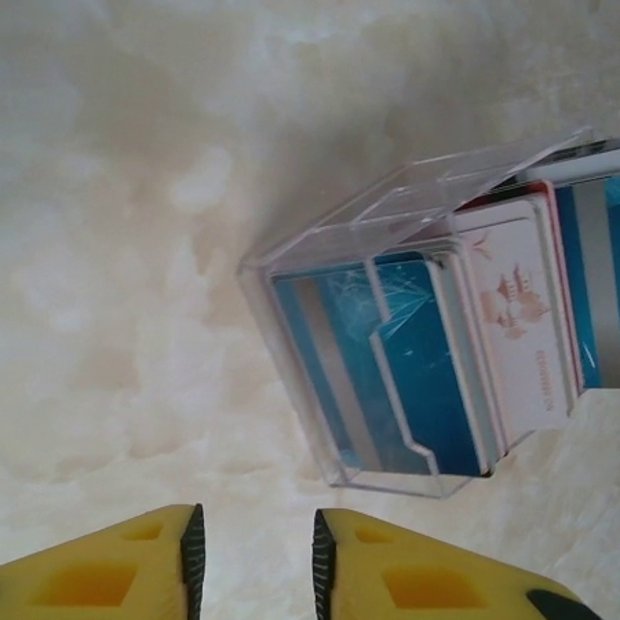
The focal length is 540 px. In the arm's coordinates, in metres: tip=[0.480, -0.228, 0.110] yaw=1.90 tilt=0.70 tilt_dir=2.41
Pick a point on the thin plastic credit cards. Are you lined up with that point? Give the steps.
Thin plastic credit cards: pixel (430, 372)
Spot straight below the gripper: (85, 414)
Error right in the picture ≈ 0.094 m
Error up in the picture ≈ 0.012 m
Picture right, in the arm's axes = (cos(yaw), sin(yaw)) = (cos(1.90), sin(1.90)) = (-0.323, 0.946)
Picture up, in the arm's axes = (-sin(yaw), cos(yaw)) = (-0.946, -0.323)
Move = error right × picture right + error up × picture up = 0.094 × (-0.323, 0.946) + 0.012 × (-0.946, -0.323) = (-0.042, 0.085) m
Goal = tip + move = (0.480, -0.228) + (-0.042, 0.085) = (0.438, -0.143) m
Length of the move = √((-0.042)² + 0.085²) = 0.095 m
Lined up (within 0.02 m)? 0.095 ≥ 0.02, so no
